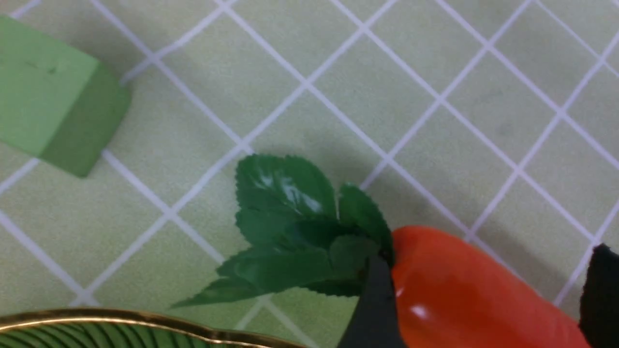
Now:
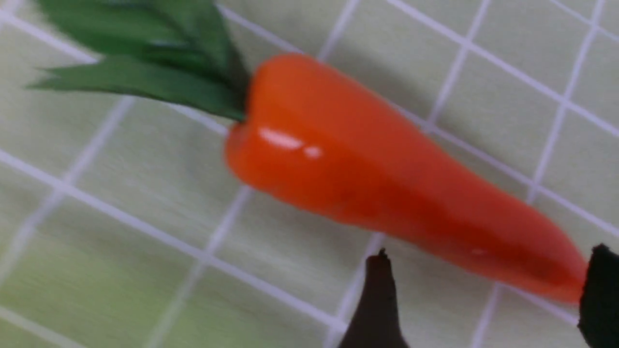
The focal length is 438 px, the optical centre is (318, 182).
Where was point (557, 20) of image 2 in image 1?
out of view
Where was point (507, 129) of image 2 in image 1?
out of view
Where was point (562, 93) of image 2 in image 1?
out of view
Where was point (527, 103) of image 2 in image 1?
out of view
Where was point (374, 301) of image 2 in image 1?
on the gripper
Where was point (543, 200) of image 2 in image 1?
out of view
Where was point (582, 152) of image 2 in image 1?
out of view
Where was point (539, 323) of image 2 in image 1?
out of view
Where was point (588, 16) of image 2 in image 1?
out of view
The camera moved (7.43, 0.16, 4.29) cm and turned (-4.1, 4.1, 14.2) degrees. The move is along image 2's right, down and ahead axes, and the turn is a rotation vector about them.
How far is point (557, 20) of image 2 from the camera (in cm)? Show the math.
Same point in image 1: out of view, so can't triangulate
Depth by eye ≈ 19.1 cm
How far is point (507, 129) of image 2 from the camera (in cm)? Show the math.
Same point in image 1: out of view, so can't triangulate
Depth by eye ≈ 17.5 cm
